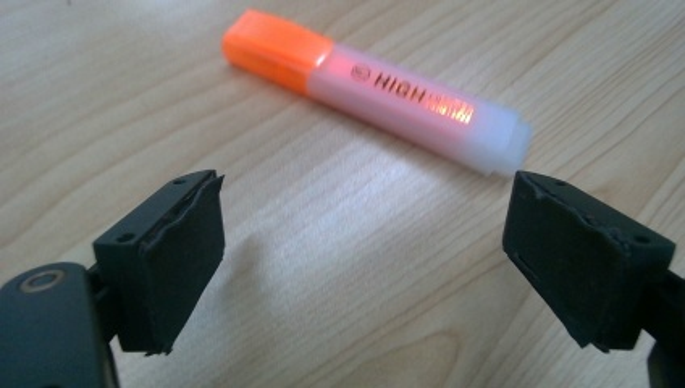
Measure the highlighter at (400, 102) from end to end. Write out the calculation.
True size ≈ 11.9 cm
Endpoints: (226, 32), (525, 153)
Apparent size = √((525 − 226)² + (153 − 32)²) = 323 px
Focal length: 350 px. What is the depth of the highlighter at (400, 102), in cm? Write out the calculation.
Depth = focal length × true size ÷ apparent size = 350 × 11.9 ÷ 323 = 12.9 cm
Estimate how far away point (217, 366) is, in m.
0.10
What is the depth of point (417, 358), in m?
0.10
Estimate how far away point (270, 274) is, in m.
0.11
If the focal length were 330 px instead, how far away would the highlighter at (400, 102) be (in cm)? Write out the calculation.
Depth = focal length × true size ÷ apparent size = 330 × 11.9 ÷ 323 = 12.2 cm
